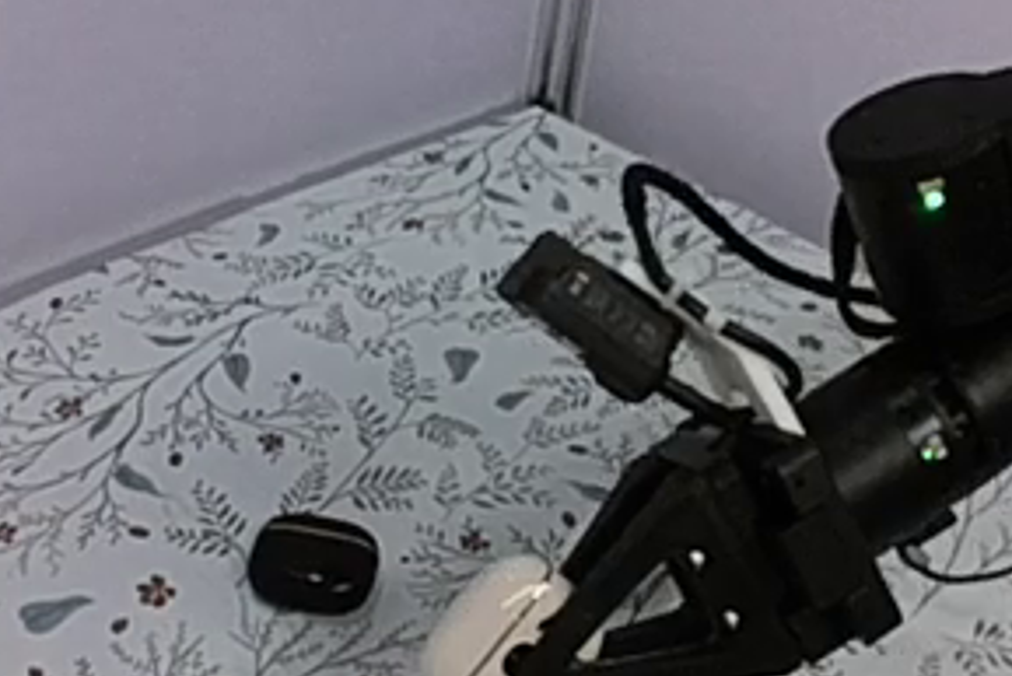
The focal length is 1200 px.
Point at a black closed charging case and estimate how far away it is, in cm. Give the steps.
Position in the image: (313, 562)
Endpoints: (250, 556), (375, 572)
Apparent span = √((375 − 250)² + (572 − 556)²) = 126 px
Actual span ≈ 5.2 cm
Depth = focal length × actual span / apparent span = 1200 × 5.2 / 126 = 49.5 cm
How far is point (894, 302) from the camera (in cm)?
35.7
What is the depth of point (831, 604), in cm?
32.8
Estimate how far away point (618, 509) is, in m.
0.363
